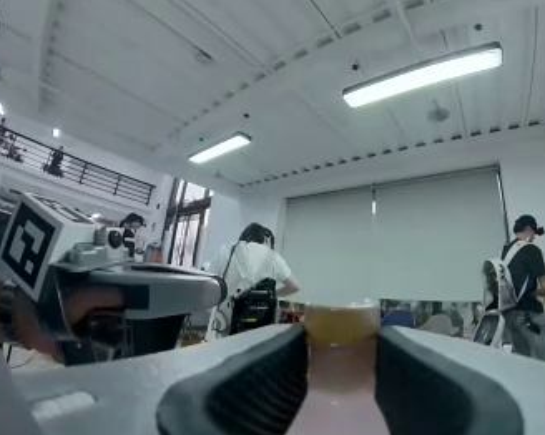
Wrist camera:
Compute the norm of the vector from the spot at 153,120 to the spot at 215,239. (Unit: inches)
roughly 130.6 in
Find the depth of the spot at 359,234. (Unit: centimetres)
roughly 384.0 cm
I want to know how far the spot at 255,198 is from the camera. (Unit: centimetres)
roughly 544.4 cm
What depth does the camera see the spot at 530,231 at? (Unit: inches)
roughly 58.8 in
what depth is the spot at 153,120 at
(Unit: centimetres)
roughly 352.2 cm
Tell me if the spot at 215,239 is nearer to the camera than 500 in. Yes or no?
yes
